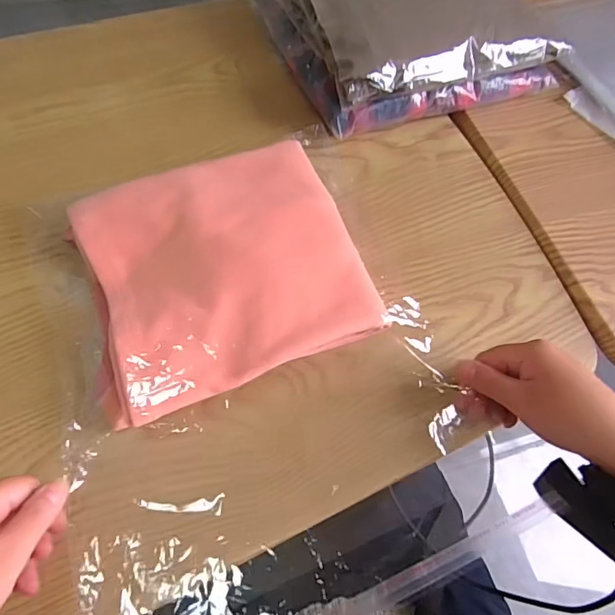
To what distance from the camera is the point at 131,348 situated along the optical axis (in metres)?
0.331

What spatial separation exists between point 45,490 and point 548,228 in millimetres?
476

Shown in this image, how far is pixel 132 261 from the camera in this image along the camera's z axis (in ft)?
1.224

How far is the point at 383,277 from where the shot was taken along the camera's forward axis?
414 mm

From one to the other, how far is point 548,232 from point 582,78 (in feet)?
0.782

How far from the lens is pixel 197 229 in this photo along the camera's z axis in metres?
0.382

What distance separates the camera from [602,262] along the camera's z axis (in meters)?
0.437

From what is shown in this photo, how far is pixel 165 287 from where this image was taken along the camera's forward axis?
362mm

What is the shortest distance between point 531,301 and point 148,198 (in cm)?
35.6

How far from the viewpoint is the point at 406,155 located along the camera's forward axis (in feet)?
1.589

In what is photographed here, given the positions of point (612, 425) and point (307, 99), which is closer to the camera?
point (612, 425)

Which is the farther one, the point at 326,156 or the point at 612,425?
the point at 326,156

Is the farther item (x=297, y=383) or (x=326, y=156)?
(x=326, y=156)

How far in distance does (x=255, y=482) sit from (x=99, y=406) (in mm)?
130

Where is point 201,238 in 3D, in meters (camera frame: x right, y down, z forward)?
(-0.088, -0.058, 0.379)

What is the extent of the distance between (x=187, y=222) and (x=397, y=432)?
0.243 metres

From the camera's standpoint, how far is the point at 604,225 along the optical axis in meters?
0.460

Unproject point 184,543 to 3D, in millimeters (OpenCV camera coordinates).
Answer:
(-84, 161, 320)

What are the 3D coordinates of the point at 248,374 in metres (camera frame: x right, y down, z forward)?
(-0.043, 0.049, 0.339)

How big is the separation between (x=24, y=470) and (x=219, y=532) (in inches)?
5.72

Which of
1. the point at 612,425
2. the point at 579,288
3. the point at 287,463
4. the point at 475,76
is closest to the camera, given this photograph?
the point at 612,425

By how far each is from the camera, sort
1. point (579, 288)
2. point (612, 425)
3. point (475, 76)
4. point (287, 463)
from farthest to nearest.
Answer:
point (475, 76)
point (579, 288)
point (287, 463)
point (612, 425)

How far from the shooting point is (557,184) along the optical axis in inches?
18.73
